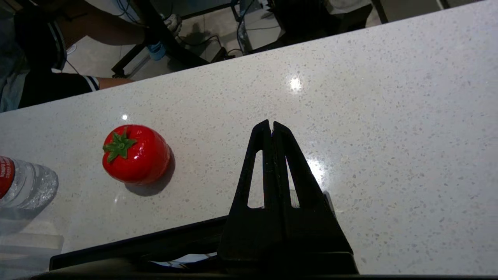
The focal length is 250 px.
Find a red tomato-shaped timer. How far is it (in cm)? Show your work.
Position in the image: (134, 154)
Endpoints: (104, 152), (170, 156)
Apparent span = sqrt((170 - 104)^2 + (156 - 152)^2) = 66 px
Actual span ≈ 7.5 cm
Depth = focal length * actual span / apparent span = 250 * 7.5 / 66 = 28.4 cm
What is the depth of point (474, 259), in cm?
23.7
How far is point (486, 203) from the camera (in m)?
0.248
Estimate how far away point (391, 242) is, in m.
0.255
